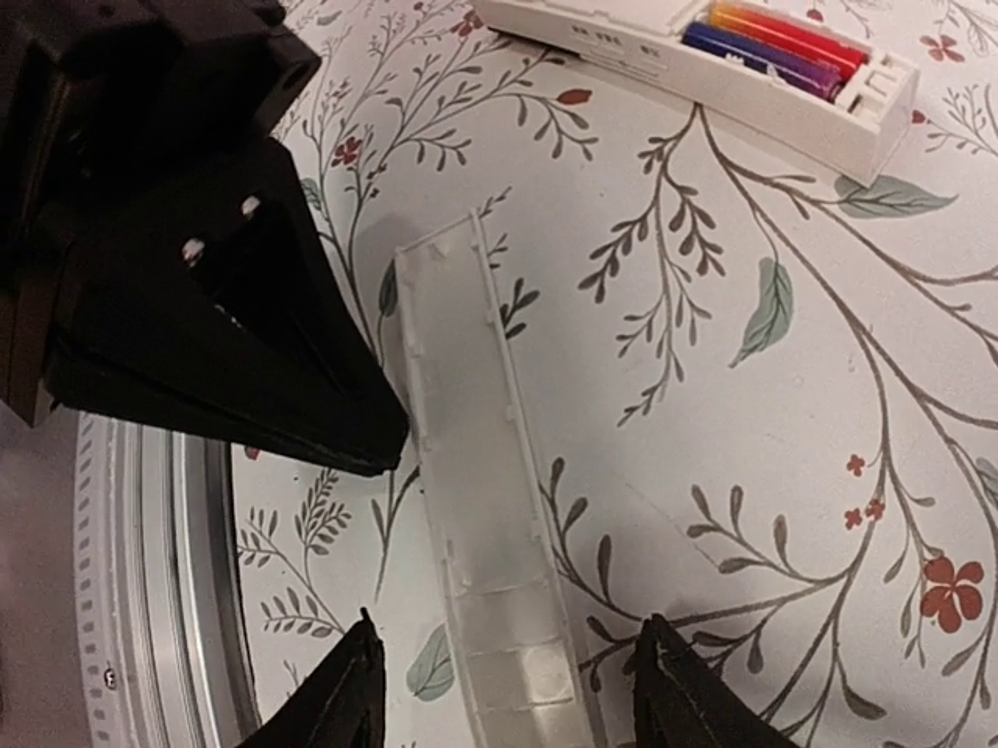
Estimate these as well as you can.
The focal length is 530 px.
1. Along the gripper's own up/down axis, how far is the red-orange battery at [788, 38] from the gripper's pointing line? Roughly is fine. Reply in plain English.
The TCP, moving up or down in the tool frame to center on the red-orange battery at [788, 38], needs to go 0.12 m up.
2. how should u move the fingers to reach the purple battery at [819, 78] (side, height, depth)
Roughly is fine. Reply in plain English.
I can touch the purple battery at [819, 78] with my fingertips by moving 0.07 m to the right, 0.11 m up and 0.05 m forward.
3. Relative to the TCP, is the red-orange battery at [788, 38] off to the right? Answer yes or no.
yes
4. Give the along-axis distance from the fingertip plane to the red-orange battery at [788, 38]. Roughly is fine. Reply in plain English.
The fingertips would come level with the red-orange battery at [788, 38] after a forward move of 0.06 m.
